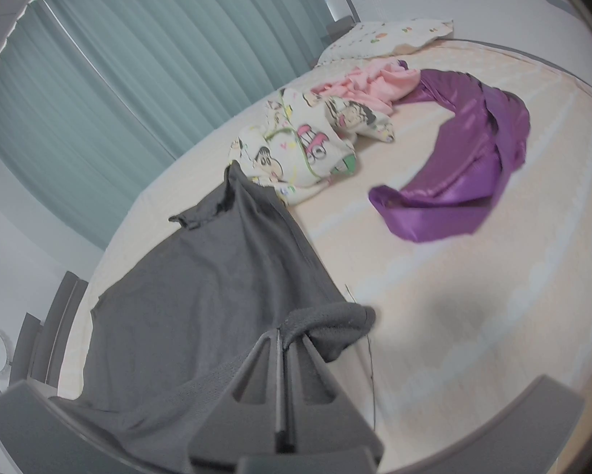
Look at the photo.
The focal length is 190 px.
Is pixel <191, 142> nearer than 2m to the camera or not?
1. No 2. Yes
2
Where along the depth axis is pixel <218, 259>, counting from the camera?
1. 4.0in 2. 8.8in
2
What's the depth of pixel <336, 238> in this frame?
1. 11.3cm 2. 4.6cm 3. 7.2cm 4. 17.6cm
4
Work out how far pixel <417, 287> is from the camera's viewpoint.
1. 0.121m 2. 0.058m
1
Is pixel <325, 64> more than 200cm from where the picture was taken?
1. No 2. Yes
1
